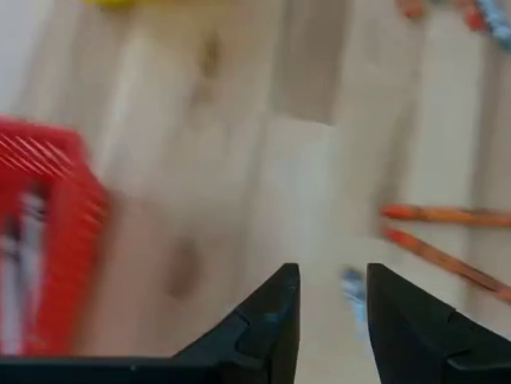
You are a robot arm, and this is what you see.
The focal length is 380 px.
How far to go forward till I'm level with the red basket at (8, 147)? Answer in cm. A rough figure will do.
9 cm.

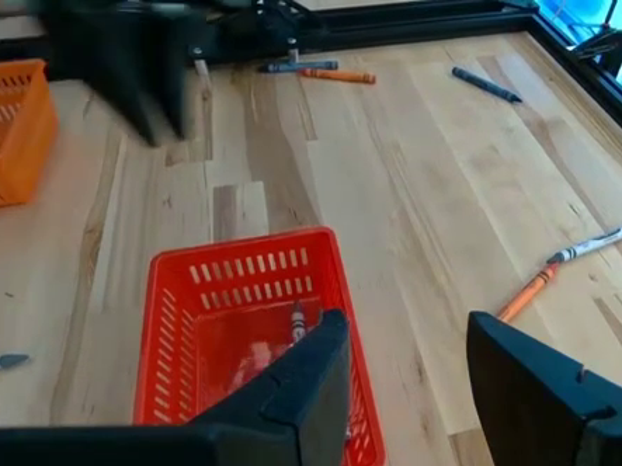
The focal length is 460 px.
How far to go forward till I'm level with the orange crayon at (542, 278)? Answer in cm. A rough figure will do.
21 cm.

